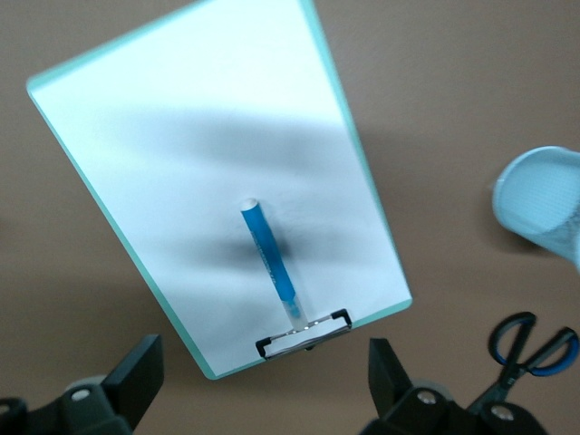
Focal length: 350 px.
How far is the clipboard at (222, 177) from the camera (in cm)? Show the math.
Real size ≈ 30.8 cm
Opposite edges: (159, 19), (291, 350)
Size in the image = √((291 − 159)² + (350 − 19)²) = 356 px
Distance = focal length × real size / size in the image = 350 × 30.8 / 356 = 30.3 cm
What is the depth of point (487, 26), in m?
0.269
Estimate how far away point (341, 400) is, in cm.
38.0
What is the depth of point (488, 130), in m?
0.294
